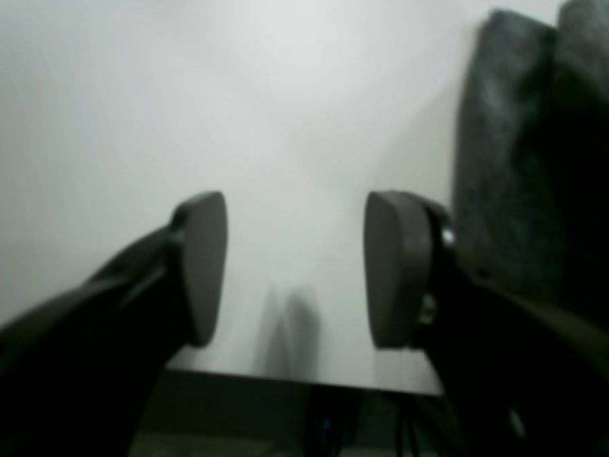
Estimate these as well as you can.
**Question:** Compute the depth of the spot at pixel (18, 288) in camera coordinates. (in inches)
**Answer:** about 5.6in

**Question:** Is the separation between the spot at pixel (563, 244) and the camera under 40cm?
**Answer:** yes

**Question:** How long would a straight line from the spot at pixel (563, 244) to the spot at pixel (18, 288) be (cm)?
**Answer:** about 24.1cm

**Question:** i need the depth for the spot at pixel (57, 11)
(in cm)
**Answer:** about 14.1cm

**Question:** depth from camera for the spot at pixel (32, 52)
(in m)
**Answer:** about 0.140m

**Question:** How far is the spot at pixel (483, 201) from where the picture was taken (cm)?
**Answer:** about 17.0cm

